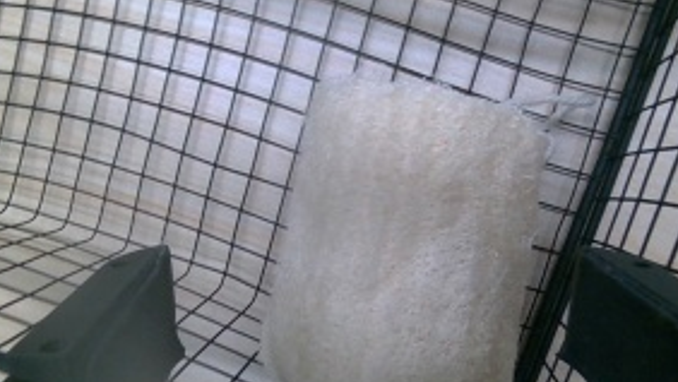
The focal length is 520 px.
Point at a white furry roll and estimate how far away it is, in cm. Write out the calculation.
Location: (407, 255)
Edges: (289, 228), (530, 272)
Span in pixels = sqrt((530 - 289)^2 + (272 - 228)^2) = 245 px
Physical span: about 5.7 cm
Depth = focal length * physical span / span in pixels = 520 * 5.7 / 245 = 12.1 cm
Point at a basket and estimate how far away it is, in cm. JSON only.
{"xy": [63, 94], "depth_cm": 19.6}
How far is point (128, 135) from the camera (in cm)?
19.2
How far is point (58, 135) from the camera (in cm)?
19.9
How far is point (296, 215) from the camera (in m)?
0.126
